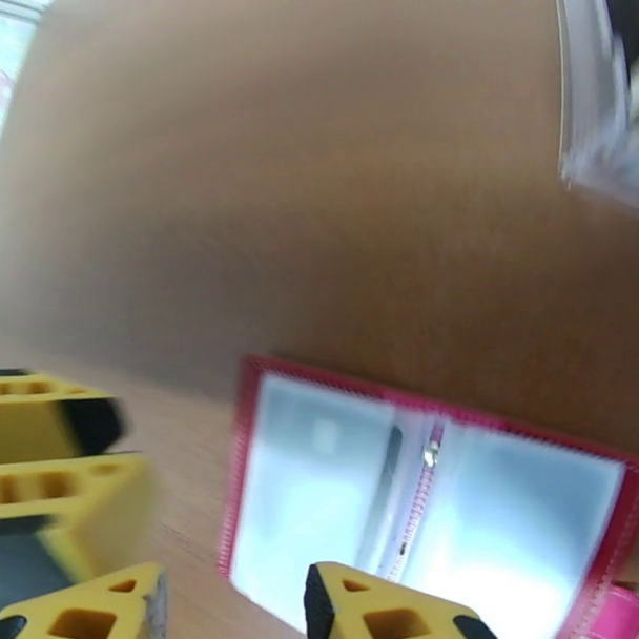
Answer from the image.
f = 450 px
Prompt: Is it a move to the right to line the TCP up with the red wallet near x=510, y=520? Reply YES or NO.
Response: YES.

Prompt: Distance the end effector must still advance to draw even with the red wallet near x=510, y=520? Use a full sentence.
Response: In the gripper's forward direction, the gap from the tips to the red wallet near x=510, y=520 measures 2.0 cm.

